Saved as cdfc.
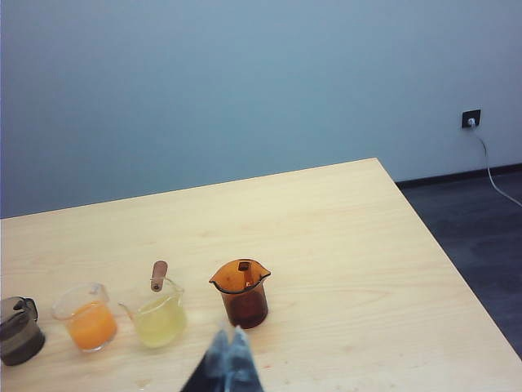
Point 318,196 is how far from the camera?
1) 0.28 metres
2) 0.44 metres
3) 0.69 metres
3)

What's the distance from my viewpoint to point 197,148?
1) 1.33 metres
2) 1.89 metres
2)

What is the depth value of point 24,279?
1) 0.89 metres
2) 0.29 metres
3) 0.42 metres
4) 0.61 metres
4)

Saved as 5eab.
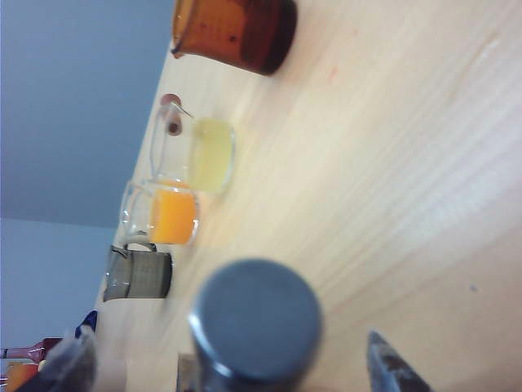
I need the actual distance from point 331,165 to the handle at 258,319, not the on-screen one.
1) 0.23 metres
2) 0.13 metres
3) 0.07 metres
2)

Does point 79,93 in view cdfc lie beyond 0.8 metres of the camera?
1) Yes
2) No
1)

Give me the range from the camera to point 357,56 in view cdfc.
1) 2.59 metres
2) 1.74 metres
2)

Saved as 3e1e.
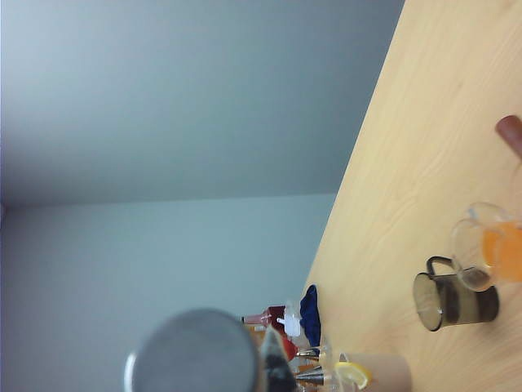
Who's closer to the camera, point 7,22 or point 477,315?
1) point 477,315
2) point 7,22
1)

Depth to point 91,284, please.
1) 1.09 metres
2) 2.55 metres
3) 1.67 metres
2)

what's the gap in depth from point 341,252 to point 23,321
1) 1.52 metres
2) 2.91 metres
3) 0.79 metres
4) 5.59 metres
1)

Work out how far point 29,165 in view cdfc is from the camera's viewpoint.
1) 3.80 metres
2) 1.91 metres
2)

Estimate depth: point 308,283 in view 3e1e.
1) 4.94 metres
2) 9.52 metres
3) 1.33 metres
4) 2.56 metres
3)

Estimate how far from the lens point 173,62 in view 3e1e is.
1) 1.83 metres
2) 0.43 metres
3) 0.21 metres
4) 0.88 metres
1)

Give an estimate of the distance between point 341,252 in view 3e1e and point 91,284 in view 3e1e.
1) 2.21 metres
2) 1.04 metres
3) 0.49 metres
1)

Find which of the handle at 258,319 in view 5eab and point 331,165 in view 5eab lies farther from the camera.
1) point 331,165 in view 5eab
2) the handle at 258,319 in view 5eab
1)

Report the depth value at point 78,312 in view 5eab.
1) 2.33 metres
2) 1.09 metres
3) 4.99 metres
1)

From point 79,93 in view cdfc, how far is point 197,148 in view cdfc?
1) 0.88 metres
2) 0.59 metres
2)

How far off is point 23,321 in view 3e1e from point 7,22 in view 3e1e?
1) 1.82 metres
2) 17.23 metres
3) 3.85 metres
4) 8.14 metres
1)

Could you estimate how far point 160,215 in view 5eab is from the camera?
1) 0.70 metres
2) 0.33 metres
2)

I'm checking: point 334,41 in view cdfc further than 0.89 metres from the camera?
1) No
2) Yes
2)

